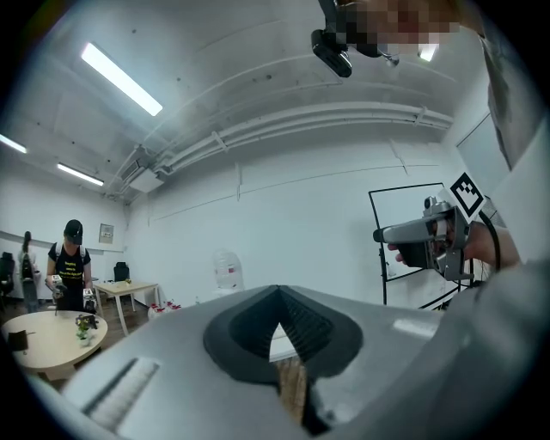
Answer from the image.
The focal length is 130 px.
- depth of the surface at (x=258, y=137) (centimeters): 152.9
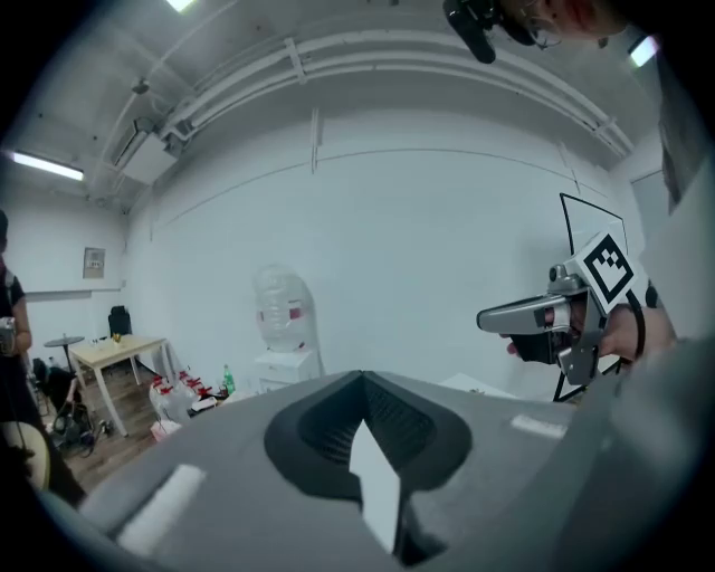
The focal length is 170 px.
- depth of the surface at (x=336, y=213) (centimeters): 103.4
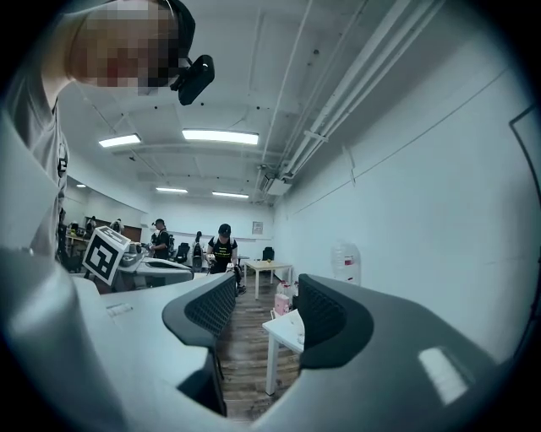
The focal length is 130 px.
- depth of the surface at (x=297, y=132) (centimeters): 203.0
